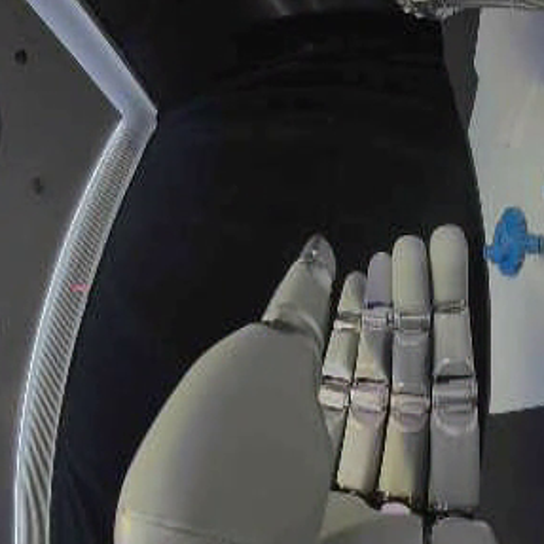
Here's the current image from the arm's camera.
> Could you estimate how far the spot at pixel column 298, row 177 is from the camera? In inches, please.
Its depth is about 32.2 inches.
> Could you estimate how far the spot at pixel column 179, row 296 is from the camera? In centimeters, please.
Looks like 83.3 centimeters.
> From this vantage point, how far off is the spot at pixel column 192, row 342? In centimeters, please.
I'd estimate 74.2 centimeters.
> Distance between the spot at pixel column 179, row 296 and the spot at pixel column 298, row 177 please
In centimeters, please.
Somewhere around 49.9 centimeters.
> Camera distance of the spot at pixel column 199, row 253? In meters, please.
Looks like 0.869 meters.
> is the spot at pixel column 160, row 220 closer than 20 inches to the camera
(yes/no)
No
